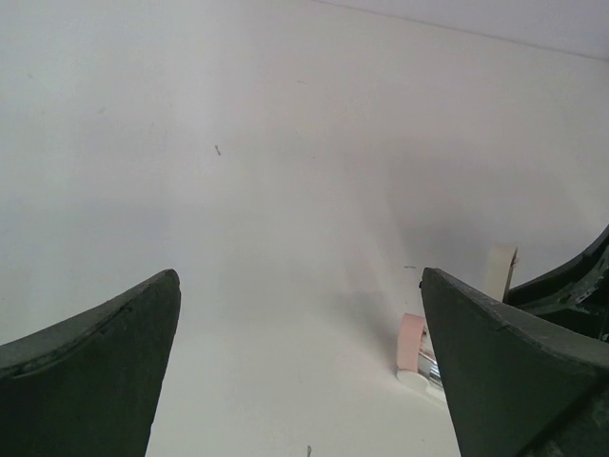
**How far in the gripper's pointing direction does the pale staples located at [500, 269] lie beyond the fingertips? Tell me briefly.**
The pale staples located at [500, 269]: 78 mm.

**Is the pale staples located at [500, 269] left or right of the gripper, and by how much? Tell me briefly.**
137 mm to the right, approximately.

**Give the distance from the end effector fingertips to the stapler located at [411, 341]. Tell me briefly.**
The stapler located at [411, 341] is 175 mm away.

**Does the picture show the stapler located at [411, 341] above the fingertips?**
No.

